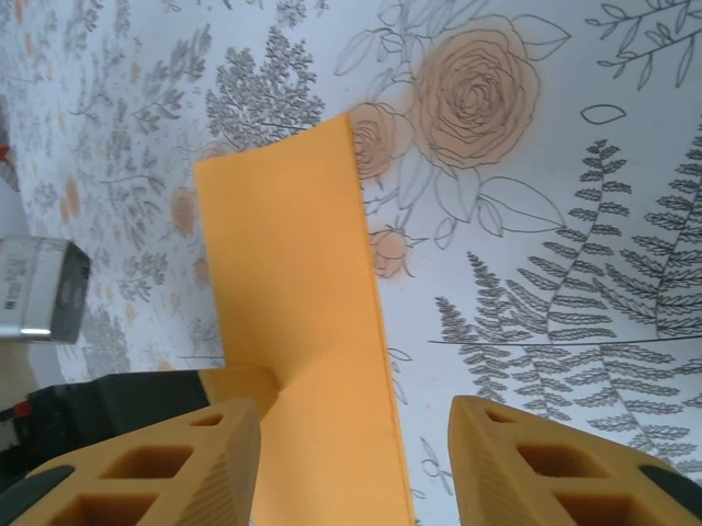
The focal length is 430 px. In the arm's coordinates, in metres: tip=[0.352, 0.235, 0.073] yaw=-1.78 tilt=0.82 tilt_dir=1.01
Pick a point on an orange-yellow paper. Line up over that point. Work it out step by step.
Orange-yellow paper: pixel (283, 219)
Where the gripper would land: (485, 346)
Error right in the picture ≈ -0.093 m
Error up in the picture ≈ 0.032 m
Picture right, in the arm's axes = (cos(yaw), sin(yaw)) = (cos(-1.78), sin(-1.78)) = (-0.208, -0.978)
Picture up, in the arm's axes = (-sin(yaw), cos(yaw)) = (0.978, -0.208)
Move = error right × picture right + error up × picture up = -0.093 × (-0.208, -0.978) + 0.032 × (0.978, -0.208) = (0.051, 0.084) m
New position = tip + move = (0.352, 0.235) + (0.051, 0.084) = (0.403, 0.319) m
Length of the move = √(0.051² + 0.084²) = 0.098 m
Lined up already (within 0.02 m)? 0.098 ≥ 0.02, so no
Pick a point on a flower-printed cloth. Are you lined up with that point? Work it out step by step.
Flower-printed cloth: pixel (528, 134)
Where the gripper would land: (485, 346)
Error right in the picture ≈ 0.008 m
Error up in the picture ≈ 0.062 m
Picture right, in the arm's axes = (cos(yaw), sin(yaw)) = (cos(-1.78), sin(-1.78)) = (-0.208, -0.978)
Picture up, in the arm's axes = (-sin(yaw), cos(yaw)) = (0.978, -0.208)
Move = error right × picture right + error up × picture up = 0.008 × (-0.208, -0.978) + 0.062 × (0.978, -0.208) = (0.059, -0.021) m
New position = tip + move = (0.352, 0.235) + (0.059, -0.021) = (0.411, 0.214) m
Length of the move = √(0.059² + (-0.021)²) = 0.063 m
Lined up (within 0.02 m)? 0.063 ≥ 0.02, so no
